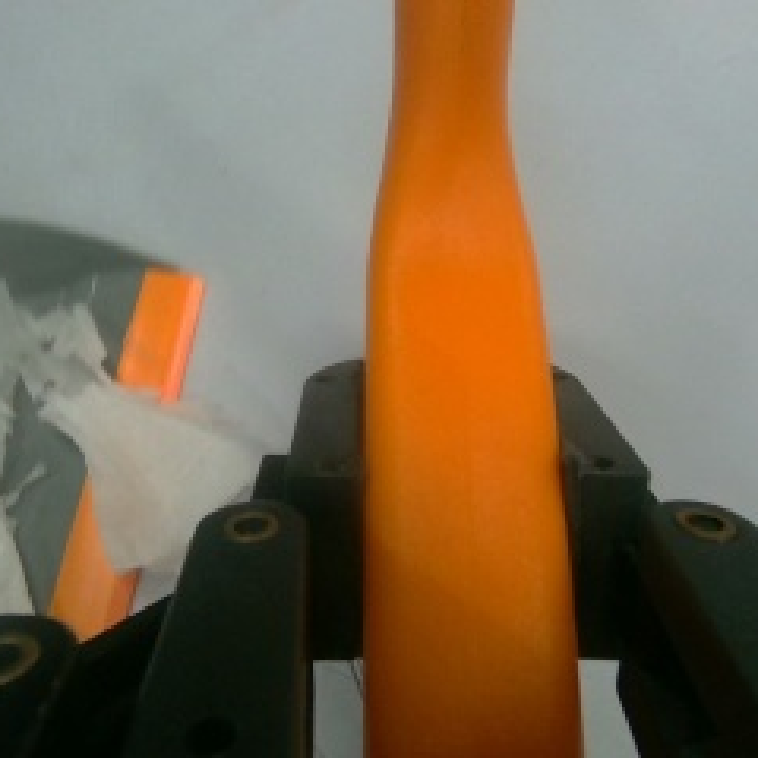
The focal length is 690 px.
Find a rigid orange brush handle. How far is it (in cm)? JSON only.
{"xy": [472, 623], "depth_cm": 7.2}
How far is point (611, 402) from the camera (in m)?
0.167
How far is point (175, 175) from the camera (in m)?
0.217
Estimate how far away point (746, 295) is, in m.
0.174
